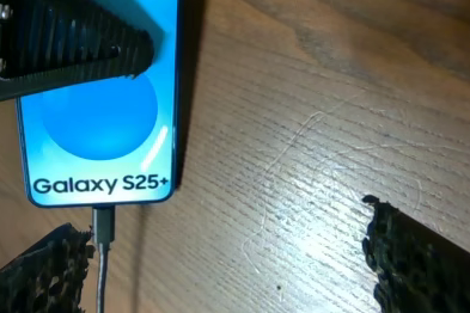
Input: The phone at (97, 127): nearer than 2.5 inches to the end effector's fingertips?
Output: no
